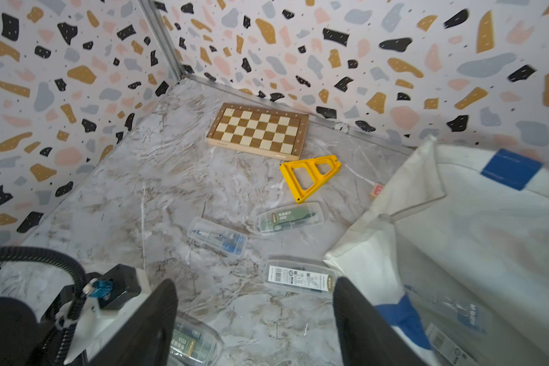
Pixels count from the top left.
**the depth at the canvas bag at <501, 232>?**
30.4 cm

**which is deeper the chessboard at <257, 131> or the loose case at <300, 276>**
the chessboard

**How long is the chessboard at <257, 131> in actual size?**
24.1 cm

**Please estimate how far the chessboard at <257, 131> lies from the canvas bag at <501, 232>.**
44.6 cm

